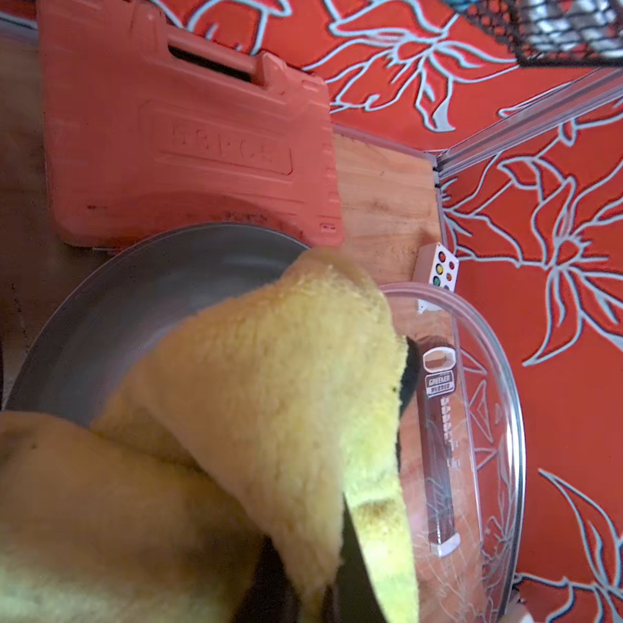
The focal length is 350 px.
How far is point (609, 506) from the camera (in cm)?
50.8
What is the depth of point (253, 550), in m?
0.08
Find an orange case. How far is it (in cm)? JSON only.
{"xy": [174, 144], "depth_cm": 29.0}
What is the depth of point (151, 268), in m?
0.24
